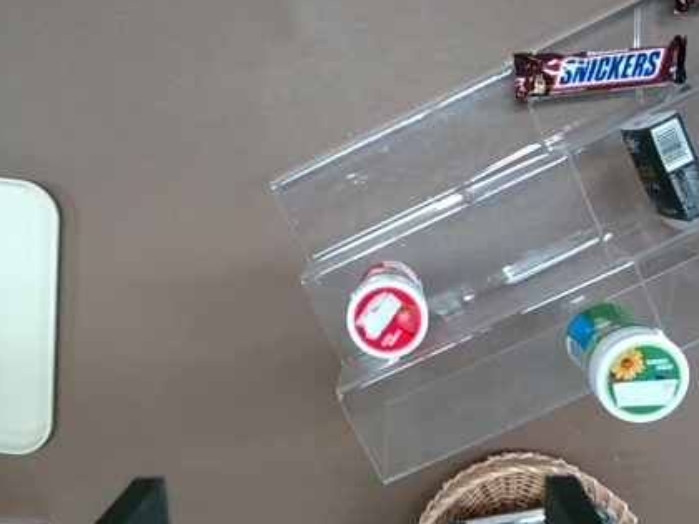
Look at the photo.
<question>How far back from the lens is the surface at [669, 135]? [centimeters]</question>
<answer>About 42 centimetres</answer>
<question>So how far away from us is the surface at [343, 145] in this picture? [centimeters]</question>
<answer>About 56 centimetres</answer>
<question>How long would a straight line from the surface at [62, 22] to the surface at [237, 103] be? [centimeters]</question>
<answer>About 16 centimetres</answer>
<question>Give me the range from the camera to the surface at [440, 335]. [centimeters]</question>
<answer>About 55 centimetres</answer>
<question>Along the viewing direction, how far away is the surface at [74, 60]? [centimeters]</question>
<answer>About 57 centimetres</answer>
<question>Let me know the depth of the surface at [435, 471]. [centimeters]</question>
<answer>About 60 centimetres</answer>
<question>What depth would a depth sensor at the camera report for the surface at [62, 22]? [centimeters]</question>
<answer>About 57 centimetres</answer>
